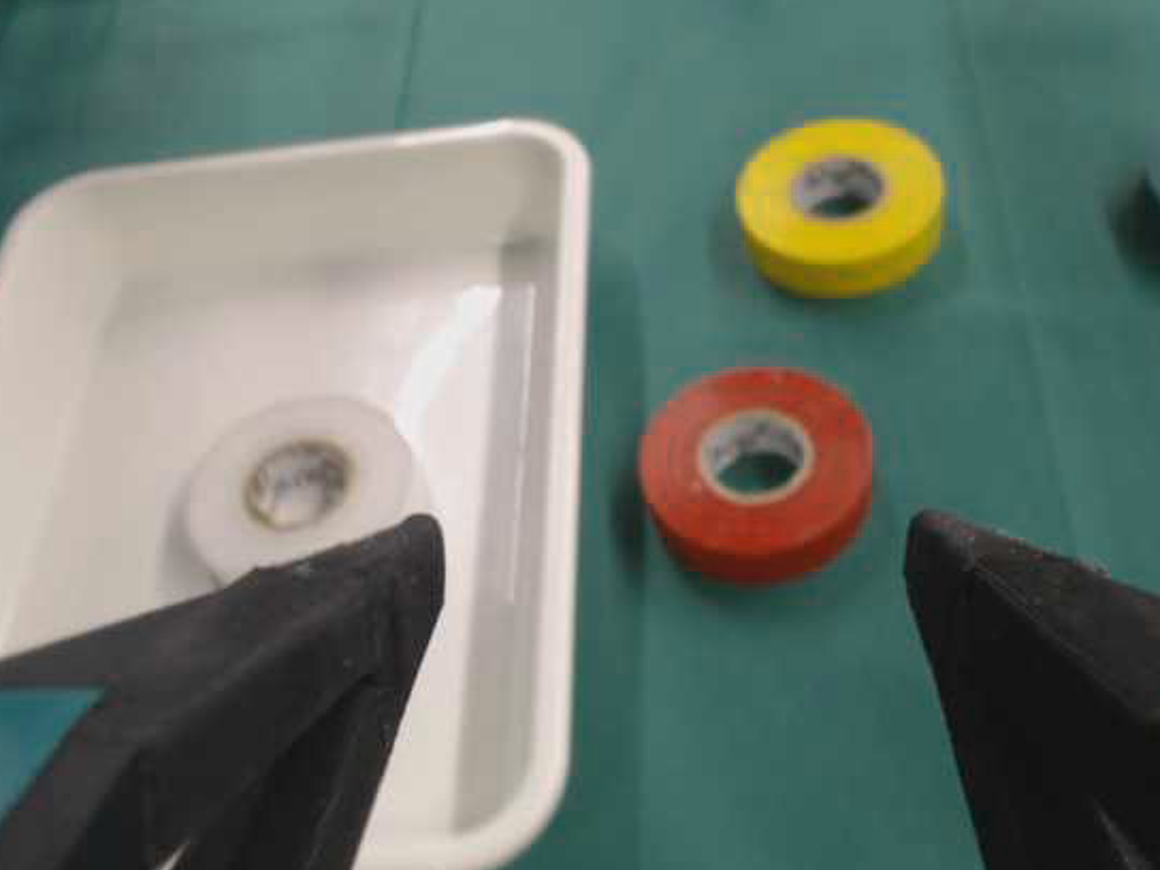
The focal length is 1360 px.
What gripper opening do I need for the red tape? In cm, please. Number only.
7.3
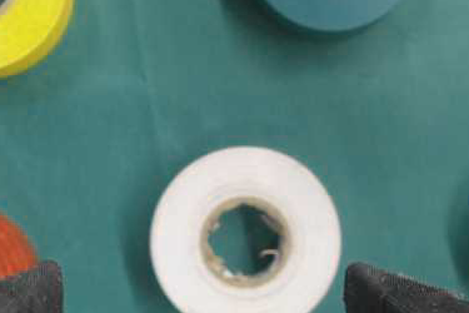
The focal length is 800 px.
What gripper opening do I need for the white tape roll? In cm, please. Number only.
7.7
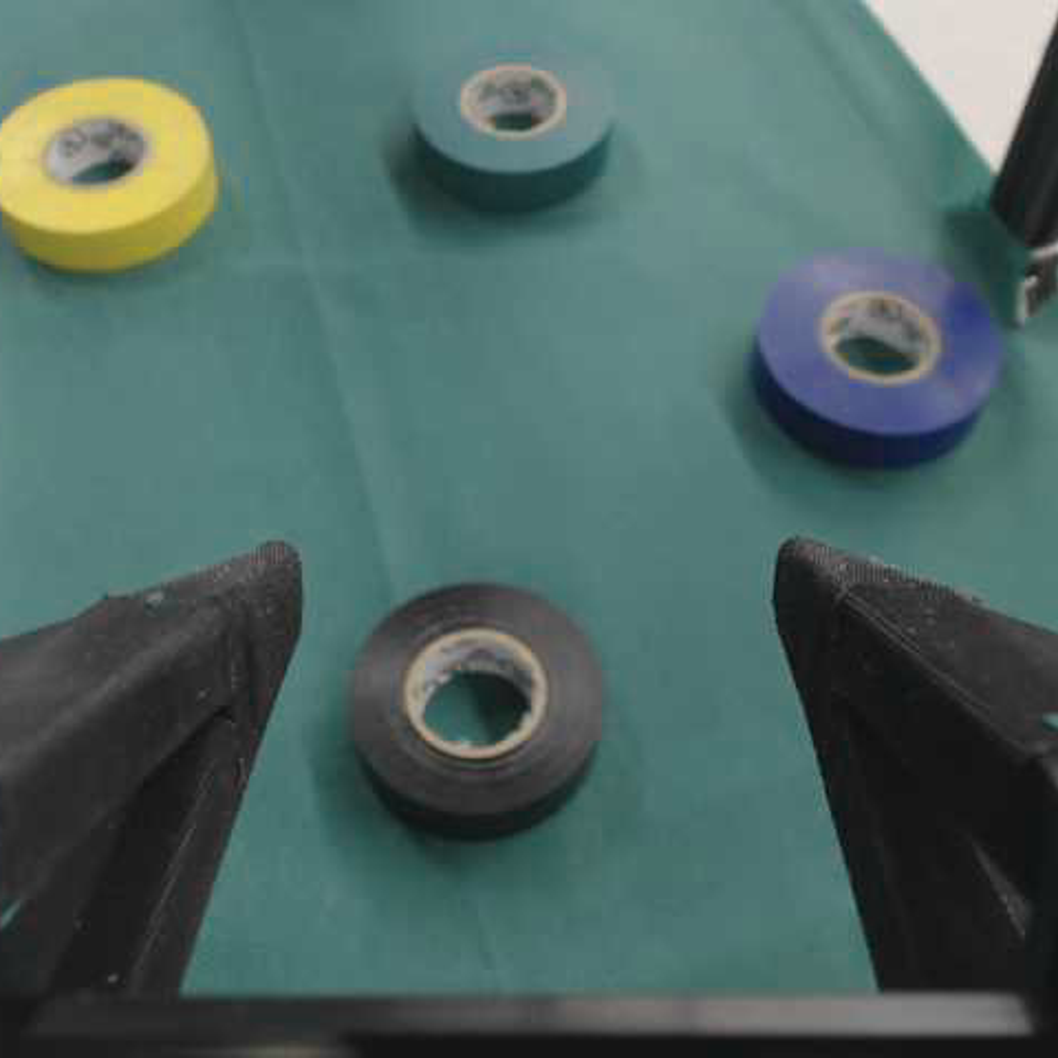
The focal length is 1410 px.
What gripper opening do I need for the blue tape at x=856, y=417? In cm, please. Number only.
7.3
